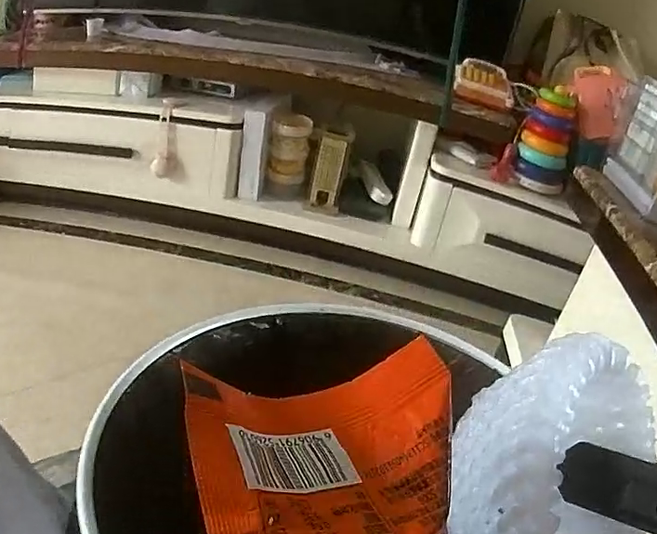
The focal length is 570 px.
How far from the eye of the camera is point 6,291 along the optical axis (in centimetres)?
102.9

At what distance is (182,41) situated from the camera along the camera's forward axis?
120.9 cm

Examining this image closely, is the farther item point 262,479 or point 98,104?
point 98,104

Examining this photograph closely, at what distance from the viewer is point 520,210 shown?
1.185 meters

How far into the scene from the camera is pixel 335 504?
0.103 metres

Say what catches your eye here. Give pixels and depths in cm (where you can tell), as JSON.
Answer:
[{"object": "white foam net", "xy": [533, 473]}, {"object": "orange snack wrapper", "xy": [320, 482], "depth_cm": 10.6}, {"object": "black bin", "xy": [124, 445]}]

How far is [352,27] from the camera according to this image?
122.6cm

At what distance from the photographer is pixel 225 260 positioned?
4.024 feet

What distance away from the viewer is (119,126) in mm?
1187

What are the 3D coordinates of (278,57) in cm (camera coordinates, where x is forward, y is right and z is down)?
(118.8, -9.5, -45.1)

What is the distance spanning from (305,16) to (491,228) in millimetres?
608

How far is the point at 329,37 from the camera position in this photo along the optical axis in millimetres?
1249

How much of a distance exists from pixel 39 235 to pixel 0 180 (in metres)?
0.236

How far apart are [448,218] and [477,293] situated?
221mm

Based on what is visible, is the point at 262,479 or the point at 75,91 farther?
the point at 75,91

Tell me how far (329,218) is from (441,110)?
340 mm

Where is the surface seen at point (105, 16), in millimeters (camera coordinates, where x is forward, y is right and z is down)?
(1257, -504, -636)
